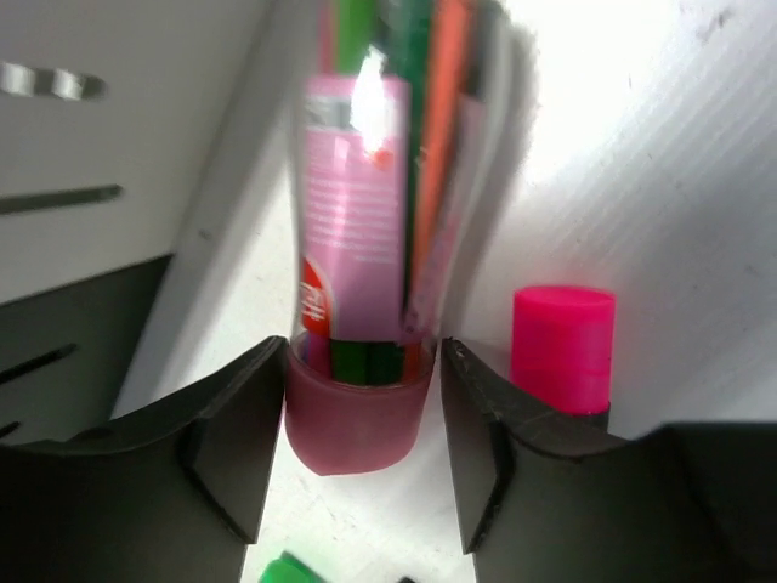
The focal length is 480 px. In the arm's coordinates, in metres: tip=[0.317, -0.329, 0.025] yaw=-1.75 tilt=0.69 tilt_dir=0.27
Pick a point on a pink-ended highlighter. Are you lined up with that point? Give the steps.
Pink-ended highlighter: pixel (561, 346)
Where the gripper would land if lowered vertically: (362, 349)
Offset right in the image ≈ 0.057 m
Offset up in the image ≈ 0.009 m
Image right, in the arm's axes = (cos(yaw), sin(yaw)) = (cos(-1.75), sin(-1.75)) = (-0.178, -0.984)
Image up, in the arm's axes = (-sin(yaw), cos(yaw)) = (0.984, -0.178)
Move = offset right × image right + offset up × image up = 0.057 × (-0.178, -0.984) + 0.009 × (0.984, -0.178) = (-0.001, -0.058) m
Target = tip + move = (0.317, -0.329) + (-0.001, -0.058) = (0.316, -0.387) m
Distance to move = √((-0.001)² + (-0.058)²) = 0.058 m
Lined up (within 0.02 m)? 0.058 ≥ 0.02, so no
